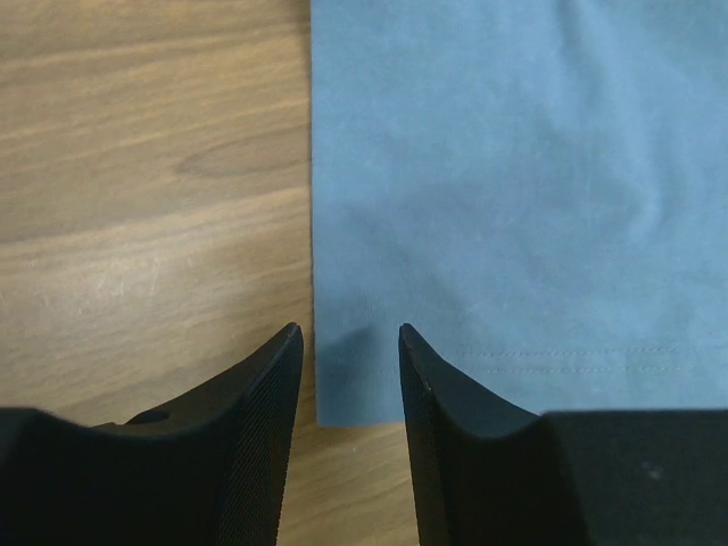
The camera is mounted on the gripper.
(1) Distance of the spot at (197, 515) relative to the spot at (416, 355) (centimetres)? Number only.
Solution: 6.3
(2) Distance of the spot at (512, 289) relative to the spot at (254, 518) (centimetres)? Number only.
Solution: 12.7
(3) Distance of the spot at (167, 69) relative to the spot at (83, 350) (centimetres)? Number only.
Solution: 10.0
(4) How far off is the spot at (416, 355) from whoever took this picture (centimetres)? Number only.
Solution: 11.2
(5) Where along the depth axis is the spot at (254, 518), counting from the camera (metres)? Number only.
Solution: 0.087
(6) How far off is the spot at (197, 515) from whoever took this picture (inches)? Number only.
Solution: 2.5
